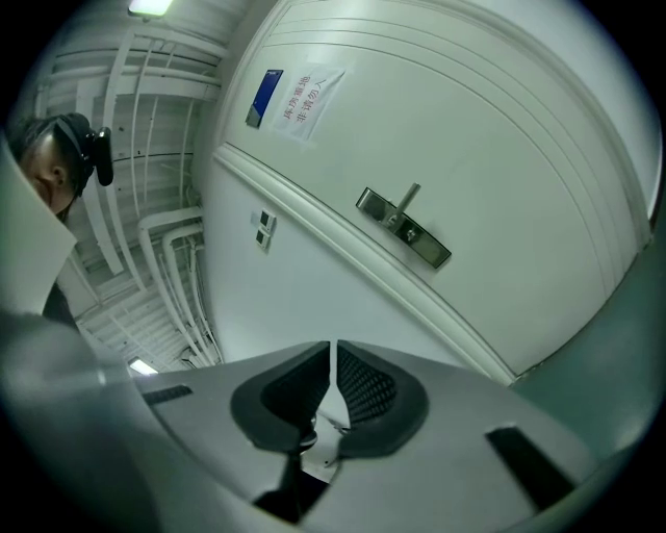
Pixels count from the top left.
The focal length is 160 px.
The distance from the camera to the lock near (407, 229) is 0.44 m.
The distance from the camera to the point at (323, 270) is 0.65 m.
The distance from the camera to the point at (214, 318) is 1.72 m.
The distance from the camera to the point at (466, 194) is 0.33 m.
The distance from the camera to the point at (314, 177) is 0.52 m.
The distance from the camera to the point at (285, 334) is 0.97 m.
